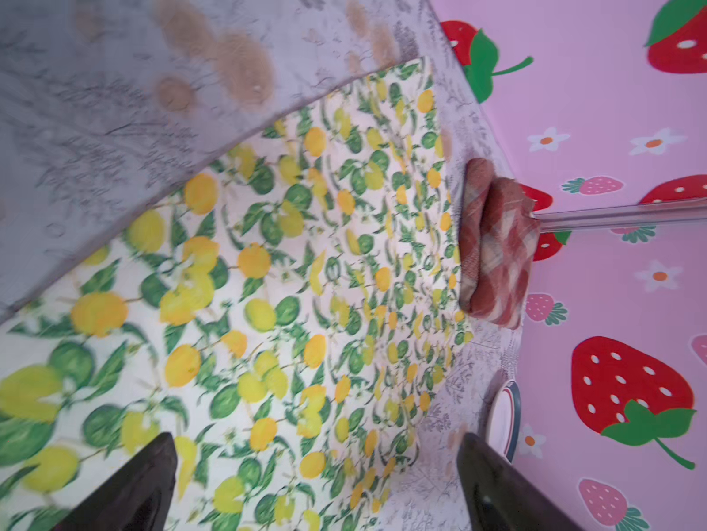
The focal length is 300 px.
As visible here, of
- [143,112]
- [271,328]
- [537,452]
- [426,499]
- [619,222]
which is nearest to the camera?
[143,112]

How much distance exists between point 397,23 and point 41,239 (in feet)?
1.20

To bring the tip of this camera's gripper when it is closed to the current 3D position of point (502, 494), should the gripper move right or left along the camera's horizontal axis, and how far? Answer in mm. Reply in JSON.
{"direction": "right", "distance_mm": 47}

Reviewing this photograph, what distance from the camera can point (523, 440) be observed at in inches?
27.30

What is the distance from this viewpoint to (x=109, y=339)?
0.470 ft

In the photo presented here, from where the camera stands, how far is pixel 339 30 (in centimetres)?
27.1

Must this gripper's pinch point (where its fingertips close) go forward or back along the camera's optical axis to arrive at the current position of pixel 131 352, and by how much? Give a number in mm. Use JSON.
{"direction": "forward", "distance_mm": 60}

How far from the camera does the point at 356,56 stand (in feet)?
0.95

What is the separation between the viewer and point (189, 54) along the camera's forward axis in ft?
0.57

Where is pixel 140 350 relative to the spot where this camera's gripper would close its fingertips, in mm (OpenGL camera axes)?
(-110, 9, -63)

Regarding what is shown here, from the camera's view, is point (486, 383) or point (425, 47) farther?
point (486, 383)

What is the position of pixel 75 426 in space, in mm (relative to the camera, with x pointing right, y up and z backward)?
(-139, -75, -129)

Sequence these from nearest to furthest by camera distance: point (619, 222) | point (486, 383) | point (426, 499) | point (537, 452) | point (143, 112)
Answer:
1. point (143, 112)
2. point (426, 499)
3. point (486, 383)
4. point (537, 452)
5. point (619, 222)

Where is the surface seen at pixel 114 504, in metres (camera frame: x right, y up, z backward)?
(-0.054, -0.050, -0.058)

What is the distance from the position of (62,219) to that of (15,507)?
4.88 inches

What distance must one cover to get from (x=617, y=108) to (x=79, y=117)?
0.67m

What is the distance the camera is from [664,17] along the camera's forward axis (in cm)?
39.8

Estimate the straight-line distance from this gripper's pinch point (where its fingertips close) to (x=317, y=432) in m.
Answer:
0.16

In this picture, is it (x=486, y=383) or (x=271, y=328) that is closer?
(x=271, y=328)

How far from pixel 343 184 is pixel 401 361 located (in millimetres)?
196

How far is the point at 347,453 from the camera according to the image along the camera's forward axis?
26.8 centimetres

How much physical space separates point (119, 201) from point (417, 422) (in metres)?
0.38

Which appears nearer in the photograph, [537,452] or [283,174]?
[283,174]

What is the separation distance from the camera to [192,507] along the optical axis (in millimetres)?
170

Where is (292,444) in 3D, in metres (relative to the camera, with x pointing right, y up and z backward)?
(-0.049, -0.133, -0.225)

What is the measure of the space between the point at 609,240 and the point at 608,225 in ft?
0.10

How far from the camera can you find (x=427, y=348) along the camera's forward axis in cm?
38.7
